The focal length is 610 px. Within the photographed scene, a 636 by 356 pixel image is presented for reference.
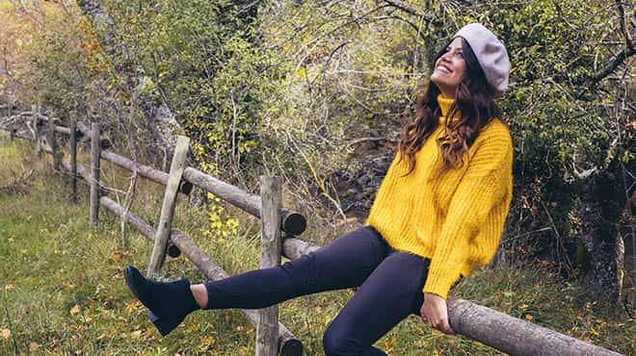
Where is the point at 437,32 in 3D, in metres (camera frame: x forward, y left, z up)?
(6.35, -1.23, 1.51)

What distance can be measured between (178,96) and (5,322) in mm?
3590

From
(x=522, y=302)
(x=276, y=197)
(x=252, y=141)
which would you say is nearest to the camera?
(x=276, y=197)

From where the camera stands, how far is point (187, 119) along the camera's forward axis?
284 inches

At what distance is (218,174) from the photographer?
21.9 feet

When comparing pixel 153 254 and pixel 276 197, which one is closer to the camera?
pixel 276 197

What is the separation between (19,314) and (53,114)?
601cm

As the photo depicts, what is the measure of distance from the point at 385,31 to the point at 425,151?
6242 millimetres

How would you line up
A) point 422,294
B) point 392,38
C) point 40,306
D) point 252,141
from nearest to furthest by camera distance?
point 422,294
point 40,306
point 252,141
point 392,38

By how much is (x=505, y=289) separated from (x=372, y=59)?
12.8 ft

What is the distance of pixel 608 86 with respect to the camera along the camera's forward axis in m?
6.26

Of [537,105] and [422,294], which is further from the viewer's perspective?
[537,105]

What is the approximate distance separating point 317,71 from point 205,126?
142 centimetres

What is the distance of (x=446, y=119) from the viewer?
2750mm

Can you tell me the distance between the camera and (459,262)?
7.84 ft

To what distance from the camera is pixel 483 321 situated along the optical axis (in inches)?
85.9

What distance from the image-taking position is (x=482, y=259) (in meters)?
2.52

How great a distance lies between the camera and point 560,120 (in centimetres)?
544

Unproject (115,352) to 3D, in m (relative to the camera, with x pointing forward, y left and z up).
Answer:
(3.73, 1.24, -1.07)

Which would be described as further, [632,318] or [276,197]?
[632,318]

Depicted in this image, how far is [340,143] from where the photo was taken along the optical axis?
28.6 ft

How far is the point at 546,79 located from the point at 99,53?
190 inches

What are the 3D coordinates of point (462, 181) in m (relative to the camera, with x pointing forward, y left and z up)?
(2.53, -0.60, -0.01)
